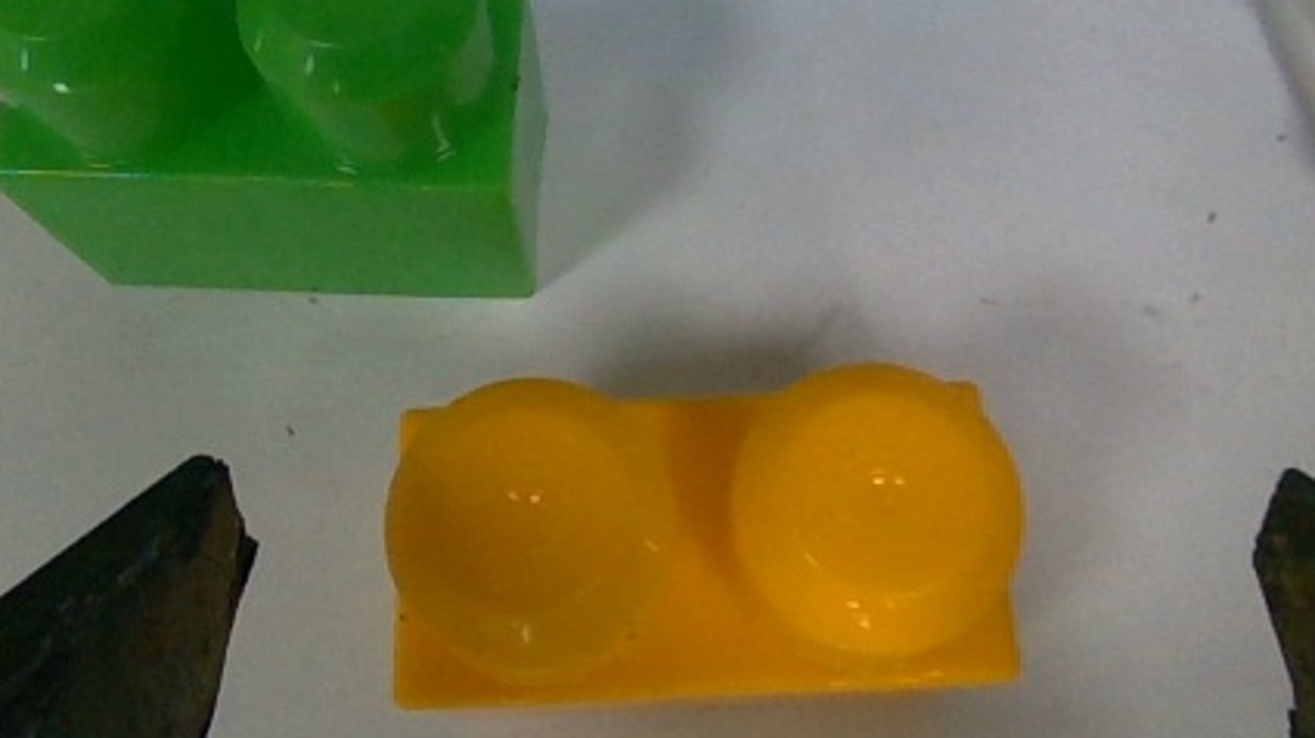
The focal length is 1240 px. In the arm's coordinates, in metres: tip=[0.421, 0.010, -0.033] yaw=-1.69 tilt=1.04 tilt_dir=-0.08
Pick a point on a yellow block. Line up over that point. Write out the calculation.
Yellow block: pixel (702, 544)
Spot straight below the gripper: (740, 538)
Offset right in the picture: about -0.003 m
Offset up in the picture: about 0.004 m
Picture right, in the arm's axes = (cos(yaw), sin(yaw)) = (cos(-1.69), sin(-1.69)) = (-0.119, -0.993)
Picture up, in the arm's axes = (-sin(yaw), cos(yaw)) = (0.993, -0.119)
Move = offset right * picture right + offset up * picture up = -0.003 * (-0.119, -0.993) + 0.004 * (0.993, -0.119) = (0.004, 0.003) m
Target = tip + move = (0.421, 0.010) + (0.004, 0.003) = (0.425, 0.013) m
Length of the move = sqrt(0.004^2 + 0.003^2) = 0.005 m
Lined up before the move (within 0.02 m)? 0.005 < 0.02, so yes
